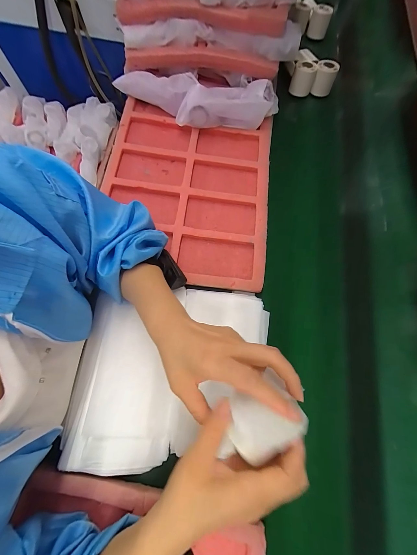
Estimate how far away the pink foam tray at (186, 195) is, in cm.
48.0
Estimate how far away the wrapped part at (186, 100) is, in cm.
52.1
